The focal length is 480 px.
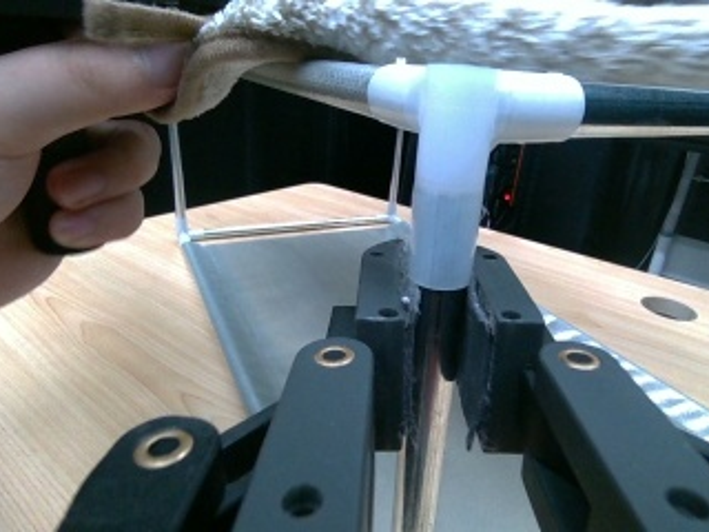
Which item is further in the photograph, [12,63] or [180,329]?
[180,329]

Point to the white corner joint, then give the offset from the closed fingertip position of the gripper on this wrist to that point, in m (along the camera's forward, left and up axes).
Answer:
[464,109], offset (-0.040, 0.000, 0.030)

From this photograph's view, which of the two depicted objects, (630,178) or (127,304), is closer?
(127,304)

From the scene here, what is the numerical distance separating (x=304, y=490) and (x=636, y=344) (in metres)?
0.417

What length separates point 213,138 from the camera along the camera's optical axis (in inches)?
57.07

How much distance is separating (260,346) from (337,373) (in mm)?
303

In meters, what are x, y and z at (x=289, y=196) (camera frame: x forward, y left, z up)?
(0.733, 0.096, 0.105)

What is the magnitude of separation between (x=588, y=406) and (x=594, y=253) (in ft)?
5.943

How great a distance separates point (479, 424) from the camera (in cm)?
8.1

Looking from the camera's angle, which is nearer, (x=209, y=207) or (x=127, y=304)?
(x=127, y=304)

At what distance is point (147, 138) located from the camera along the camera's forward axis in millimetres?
190

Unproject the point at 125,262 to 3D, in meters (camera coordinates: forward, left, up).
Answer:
(0.485, 0.222, 0.003)

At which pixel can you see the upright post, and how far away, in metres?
[430,366], 0.089 metres

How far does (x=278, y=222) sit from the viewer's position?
0.617m

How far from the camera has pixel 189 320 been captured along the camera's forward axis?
0.392 m

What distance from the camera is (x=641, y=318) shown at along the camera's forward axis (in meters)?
0.428

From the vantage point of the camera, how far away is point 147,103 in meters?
0.149

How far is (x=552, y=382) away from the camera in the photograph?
2.56 inches

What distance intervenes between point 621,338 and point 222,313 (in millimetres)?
336
